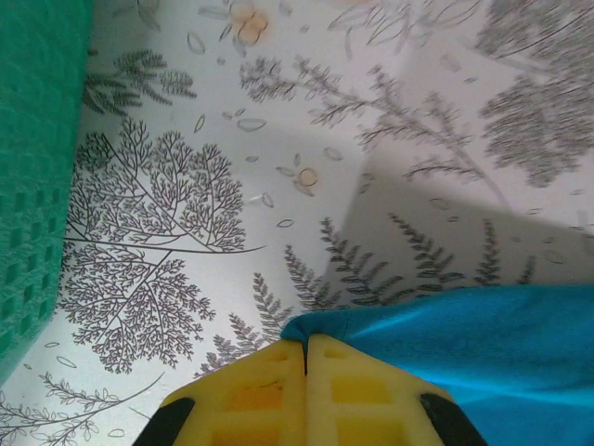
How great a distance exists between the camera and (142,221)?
0.151 meters

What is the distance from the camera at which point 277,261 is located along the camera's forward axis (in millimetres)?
156

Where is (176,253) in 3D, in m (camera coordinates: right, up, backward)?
(-0.052, -0.013, -0.153)

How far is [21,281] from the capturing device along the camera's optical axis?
0.114 meters

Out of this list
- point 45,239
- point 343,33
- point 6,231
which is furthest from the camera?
point 343,33

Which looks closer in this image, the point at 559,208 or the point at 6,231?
the point at 6,231

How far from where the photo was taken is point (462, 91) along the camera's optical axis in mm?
153

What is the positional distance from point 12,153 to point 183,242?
68mm

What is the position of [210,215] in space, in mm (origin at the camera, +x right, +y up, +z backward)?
(-38, 4, -152)

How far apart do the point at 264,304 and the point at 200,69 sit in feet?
0.333

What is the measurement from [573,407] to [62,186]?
242 mm

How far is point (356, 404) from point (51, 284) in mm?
131

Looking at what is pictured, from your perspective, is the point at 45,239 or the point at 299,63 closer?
the point at 45,239

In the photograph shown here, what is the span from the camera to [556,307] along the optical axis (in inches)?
6.21

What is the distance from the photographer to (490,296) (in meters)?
0.154

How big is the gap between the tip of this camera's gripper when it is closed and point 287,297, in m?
0.065

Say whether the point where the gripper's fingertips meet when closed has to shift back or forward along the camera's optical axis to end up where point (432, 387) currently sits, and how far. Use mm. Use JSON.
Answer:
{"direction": "back", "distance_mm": 28}

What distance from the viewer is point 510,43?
15.2cm

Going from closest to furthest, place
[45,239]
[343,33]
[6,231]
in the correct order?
[6,231] < [45,239] < [343,33]

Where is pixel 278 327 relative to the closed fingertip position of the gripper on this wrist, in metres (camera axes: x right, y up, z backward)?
(-0.011, -0.011, -0.065)

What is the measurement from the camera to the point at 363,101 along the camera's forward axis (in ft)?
0.496

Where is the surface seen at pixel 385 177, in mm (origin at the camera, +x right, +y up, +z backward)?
(37, 20, -155)

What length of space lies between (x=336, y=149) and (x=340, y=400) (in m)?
0.105

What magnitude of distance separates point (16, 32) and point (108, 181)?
0.066 meters

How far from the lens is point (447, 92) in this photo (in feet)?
0.501

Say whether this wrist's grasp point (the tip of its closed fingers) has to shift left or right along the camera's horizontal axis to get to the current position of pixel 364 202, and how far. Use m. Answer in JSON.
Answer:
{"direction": "right", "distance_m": 0.026}

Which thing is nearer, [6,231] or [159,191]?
[6,231]
